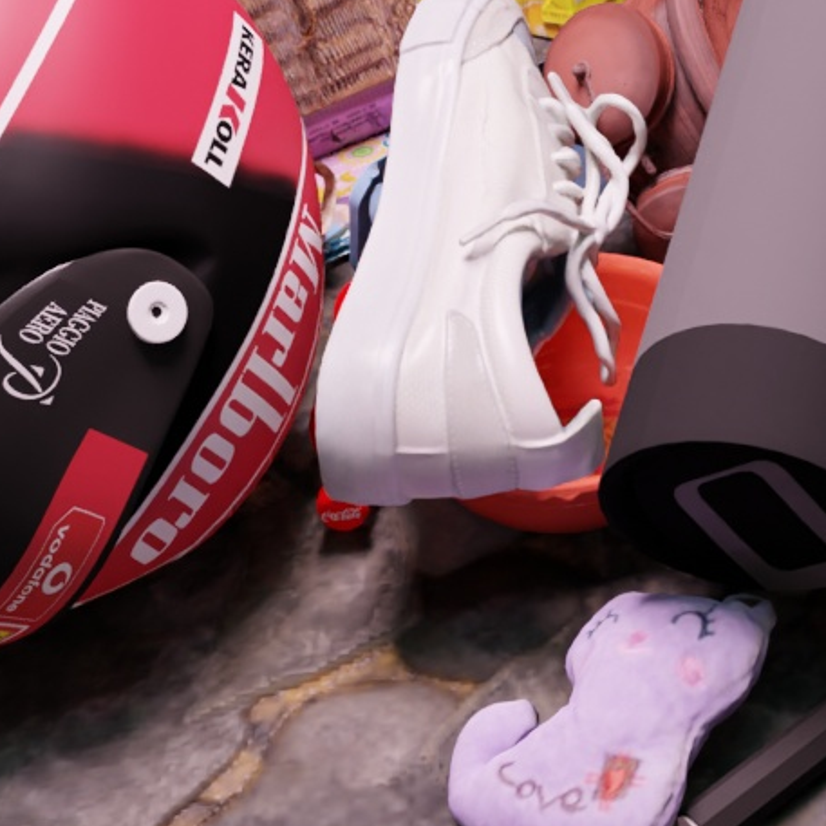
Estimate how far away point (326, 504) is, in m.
0.587
